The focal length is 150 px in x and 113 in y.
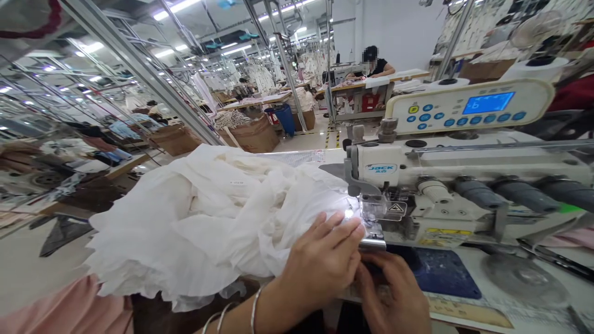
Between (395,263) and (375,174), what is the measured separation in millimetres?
156

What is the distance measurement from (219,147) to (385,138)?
0.513 metres

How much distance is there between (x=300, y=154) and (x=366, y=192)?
0.477 m

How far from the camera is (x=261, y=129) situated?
180.1 centimetres

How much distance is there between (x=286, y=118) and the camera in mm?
2015

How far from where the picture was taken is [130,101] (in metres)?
3.740

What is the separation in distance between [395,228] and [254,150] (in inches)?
74.81

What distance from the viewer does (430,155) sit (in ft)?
0.564

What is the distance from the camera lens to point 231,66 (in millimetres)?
3862

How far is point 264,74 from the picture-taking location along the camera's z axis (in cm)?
352.8

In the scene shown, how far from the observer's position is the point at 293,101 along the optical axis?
6.711 feet

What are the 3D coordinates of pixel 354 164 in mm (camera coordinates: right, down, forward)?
(62, -3, 176)

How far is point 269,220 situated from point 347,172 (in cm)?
19.9

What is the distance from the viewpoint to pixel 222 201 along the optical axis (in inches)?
14.20

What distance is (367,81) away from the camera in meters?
1.669

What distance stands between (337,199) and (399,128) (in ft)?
0.567

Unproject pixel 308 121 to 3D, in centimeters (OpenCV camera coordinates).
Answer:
(8.2, -100.8, 247.2)

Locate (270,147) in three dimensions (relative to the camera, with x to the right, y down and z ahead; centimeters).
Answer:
(-45.3, -33.9, 199.5)
